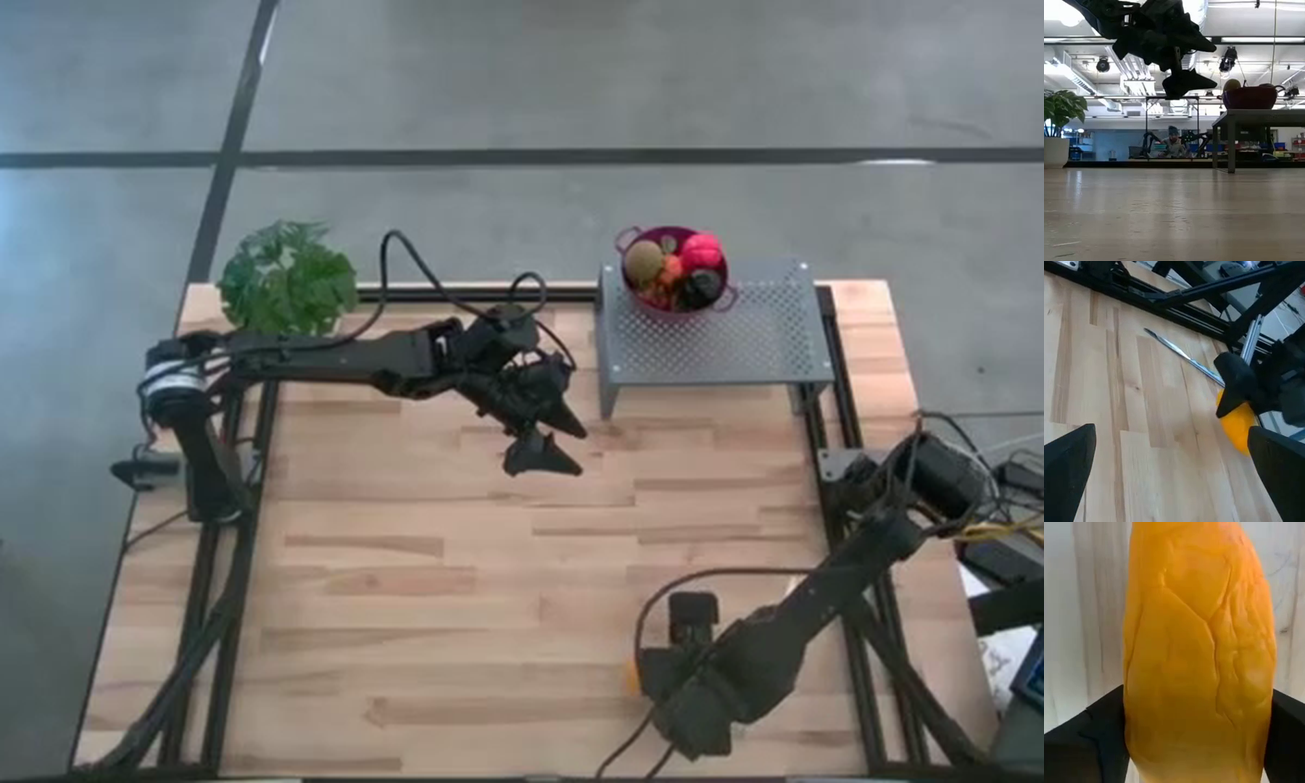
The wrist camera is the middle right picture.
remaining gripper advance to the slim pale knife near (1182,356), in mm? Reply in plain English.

The forward distance from the fingertips along the gripper's pointing direction to the slim pale knife near (1182,356) is 372 millimeters.

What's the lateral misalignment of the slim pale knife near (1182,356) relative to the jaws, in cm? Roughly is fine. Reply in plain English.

Lining my fingers up with the slim pale knife near (1182,356) takes a sideways move of 5 centimeters right.

